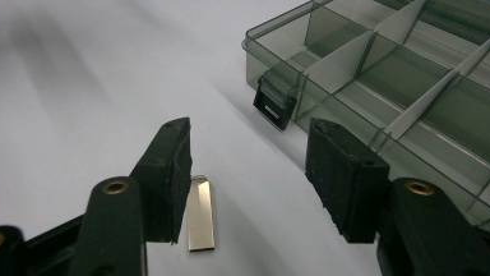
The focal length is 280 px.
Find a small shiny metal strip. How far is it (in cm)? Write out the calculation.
Position in the image: (200, 207)
Opposite edges: (199, 175), (201, 249)
Span in pixels = √((201 - 199)² + (249 - 175)²) = 74 px
Physical span ≈ 3.8 cm
Depth = focal length · physical span / span in pixels = 280 · 3.8 / 74 = 14.4 cm
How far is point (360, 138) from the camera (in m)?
0.132
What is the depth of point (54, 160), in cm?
16.7
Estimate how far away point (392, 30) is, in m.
0.190
